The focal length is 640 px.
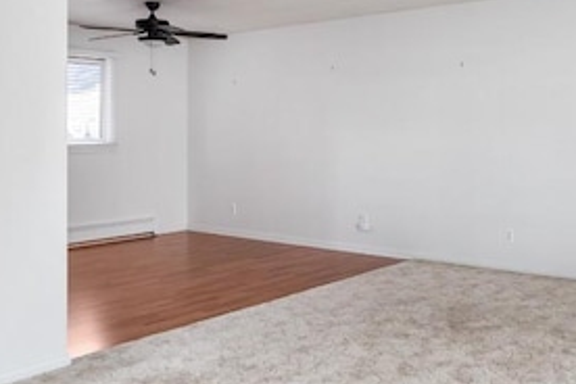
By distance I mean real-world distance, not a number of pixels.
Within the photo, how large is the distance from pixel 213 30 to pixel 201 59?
2.57 ft

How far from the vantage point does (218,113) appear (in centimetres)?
833

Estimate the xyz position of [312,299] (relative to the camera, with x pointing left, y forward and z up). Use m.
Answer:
(-0.21, 5.00, -0.82)

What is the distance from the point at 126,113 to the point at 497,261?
4857mm

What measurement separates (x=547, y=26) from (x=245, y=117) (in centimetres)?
392

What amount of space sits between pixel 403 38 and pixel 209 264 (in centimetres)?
297

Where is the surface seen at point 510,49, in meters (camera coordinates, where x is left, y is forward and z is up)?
(-2.02, 5.52, 1.30)

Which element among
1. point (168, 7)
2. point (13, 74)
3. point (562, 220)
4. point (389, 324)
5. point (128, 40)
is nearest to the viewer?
point (13, 74)

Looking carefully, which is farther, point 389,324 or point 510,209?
point 510,209

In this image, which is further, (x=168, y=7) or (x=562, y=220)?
(x=168, y=7)

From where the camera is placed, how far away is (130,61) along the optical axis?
26.9 feet

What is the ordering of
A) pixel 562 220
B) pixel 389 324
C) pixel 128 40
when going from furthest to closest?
pixel 128 40, pixel 562 220, pixel 389 324

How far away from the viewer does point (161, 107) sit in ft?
27.9

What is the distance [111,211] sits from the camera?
320 inches

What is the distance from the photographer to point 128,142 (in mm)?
8232

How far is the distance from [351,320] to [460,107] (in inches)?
102

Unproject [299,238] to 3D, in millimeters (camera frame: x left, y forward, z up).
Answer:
(-175, 7532, -536)

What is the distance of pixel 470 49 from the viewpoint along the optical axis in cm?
582

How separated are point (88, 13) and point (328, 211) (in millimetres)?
3200

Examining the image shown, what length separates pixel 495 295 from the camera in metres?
4.85

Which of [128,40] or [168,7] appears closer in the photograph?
[168,7]

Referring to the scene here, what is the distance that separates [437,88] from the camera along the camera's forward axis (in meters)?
6.12

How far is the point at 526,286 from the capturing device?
503 centimetres
